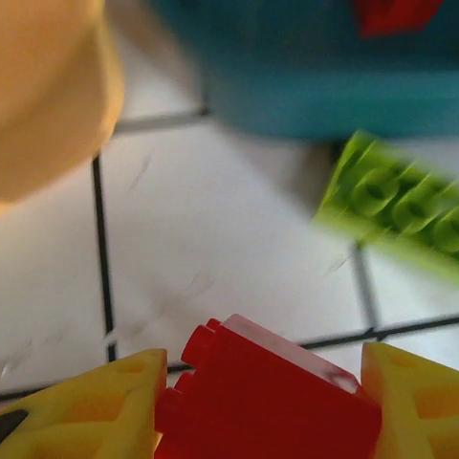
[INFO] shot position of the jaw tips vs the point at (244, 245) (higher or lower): Lower.
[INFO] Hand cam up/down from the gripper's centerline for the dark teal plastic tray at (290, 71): Up.
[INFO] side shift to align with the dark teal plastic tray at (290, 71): Right 1.0 centimetres.
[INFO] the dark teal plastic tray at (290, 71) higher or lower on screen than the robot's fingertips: Higher.
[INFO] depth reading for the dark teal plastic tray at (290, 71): 9.3 centimetres.
